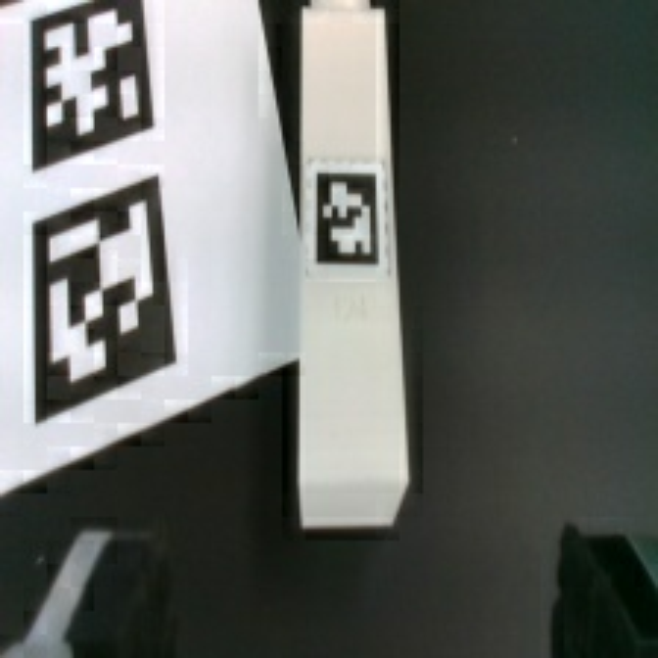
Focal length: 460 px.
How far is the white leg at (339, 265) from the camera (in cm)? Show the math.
Physical size: about 2.8 cm
Edges: (306, 265), (395, 265)
Size in pixels = 395 - 306 = 89 px
Depth = focal length * physical size / size in pixels = 460 * 2.8 / 89 = 14.5 cm
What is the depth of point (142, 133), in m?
0.193
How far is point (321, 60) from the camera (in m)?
0.167
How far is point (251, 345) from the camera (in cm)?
17.0
